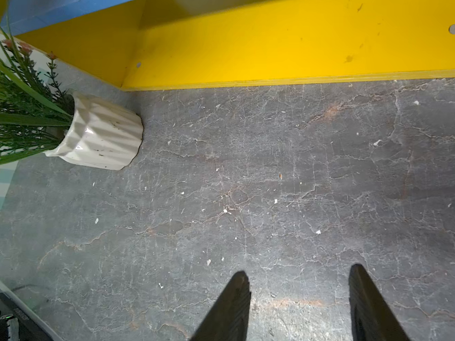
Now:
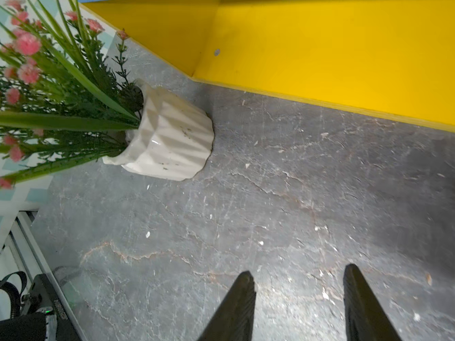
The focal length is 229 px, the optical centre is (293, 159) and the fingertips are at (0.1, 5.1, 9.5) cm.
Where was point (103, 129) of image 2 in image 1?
[41, 124]
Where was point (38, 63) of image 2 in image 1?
out of view
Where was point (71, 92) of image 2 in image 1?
[11, 94]
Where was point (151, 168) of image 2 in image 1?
[89, 156]
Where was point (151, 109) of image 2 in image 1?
[81, 107]
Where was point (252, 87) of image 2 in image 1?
[167, 85]
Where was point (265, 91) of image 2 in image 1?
[177, 86]
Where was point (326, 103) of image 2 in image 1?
[215, 84]
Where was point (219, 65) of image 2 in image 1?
[141, 74]
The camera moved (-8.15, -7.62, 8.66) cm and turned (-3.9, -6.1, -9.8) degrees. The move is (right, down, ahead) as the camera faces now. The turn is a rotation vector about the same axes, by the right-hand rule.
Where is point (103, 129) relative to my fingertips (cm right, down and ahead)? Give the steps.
In image 1: (41, 124)
Lens distortion: small
Without the rotation = (41, 124) rotated by (3.9, 6.1, 9.8) degrees = (95, 75)
Disparity in y = 75 - 129 = -54 px
Pixels from centre = 75 - 159 = -84 px
Depth = (focal length · move down - pixels from centre · move ahead) / disparity = (229 · (-7.62) - (-84) · 8.66) / (-54) = (-1744.98 - (-727.44)) / (-54) = -1017.54 / (-54) = 18.8 cm
Right of the camera ≈ -15.7 cm
Down from the camera ≈ -2.3 cm
Offset = (right, down, depth) - fingertips = (-15.7, -2.3, 18.8) - (0.1, 5.1, 9.5) = (-15.8, -7.4, 9.3) cm
Between the fingers? no
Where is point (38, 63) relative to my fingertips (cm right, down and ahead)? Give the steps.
In image 1: out of view, so can't triangulate
Depth ≈ 14.0 cm
Right of the camera ≈ -15.7 cm
Down from the camera ≈ -5.4 cm
Offset = (right, down, depth) - fingertips = (-15.7, -5.4, 14.0) - (0.1, 5.1, 9.5) = (-15.8, -10.5, 4.5) cm
Between the fingers? no
